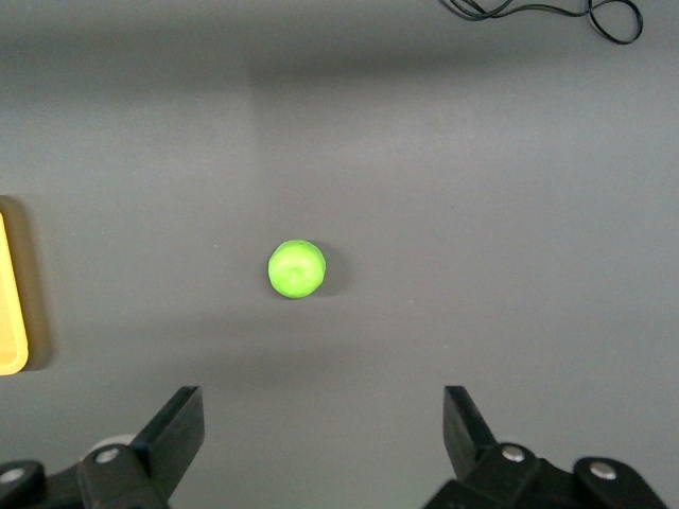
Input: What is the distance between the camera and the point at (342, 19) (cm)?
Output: 53.5 cm
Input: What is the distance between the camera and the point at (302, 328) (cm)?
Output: 60.7 cm
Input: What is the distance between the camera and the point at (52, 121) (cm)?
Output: 56.3 cm
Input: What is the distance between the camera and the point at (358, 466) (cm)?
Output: 64.3 cm
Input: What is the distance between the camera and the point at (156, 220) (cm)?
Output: 58.3 cm
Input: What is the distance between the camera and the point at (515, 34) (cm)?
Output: 53.6 cm
